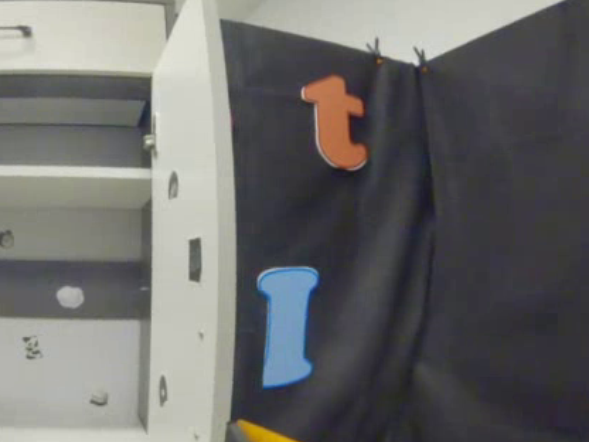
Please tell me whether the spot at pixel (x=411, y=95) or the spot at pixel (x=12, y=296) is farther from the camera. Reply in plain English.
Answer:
Of the spot at pixel (x=411, y=95) and the spot at pixel (x=12, y=296), the more remote from the camera is the spot at pixel (x=411, y=95).
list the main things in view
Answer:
white cabinet, open door, black fabric, two letter cutouts
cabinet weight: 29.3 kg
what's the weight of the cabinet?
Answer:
29.3 kg
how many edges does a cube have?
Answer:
12 edges
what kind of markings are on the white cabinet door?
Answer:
scattered dark and grey patches
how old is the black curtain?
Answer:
The photo can't show how old the curtain is.
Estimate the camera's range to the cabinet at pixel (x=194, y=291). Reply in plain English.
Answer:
The cabinet at pixel (x=194, y=291) has a depth from the camera of 372 millimeters.
